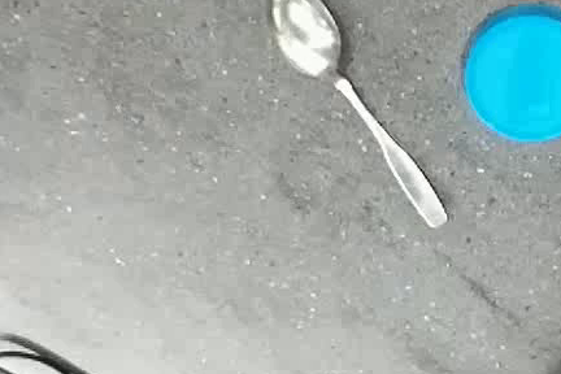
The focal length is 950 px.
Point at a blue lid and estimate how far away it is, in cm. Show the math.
Position in the image: (533, 62)
Edges: (531, 5), (531, 142)
Span in the image = 142 - 5 = 137 px
True span ~ 7.3 cm
Distance = focal length * true span / span in the image = 950 * 7.3 / 137 = 50.6 cm
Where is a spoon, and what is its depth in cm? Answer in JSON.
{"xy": [307, 30], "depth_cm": 53.1}
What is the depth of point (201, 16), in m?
0.542
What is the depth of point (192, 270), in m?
0.650
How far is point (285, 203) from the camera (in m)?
0.605
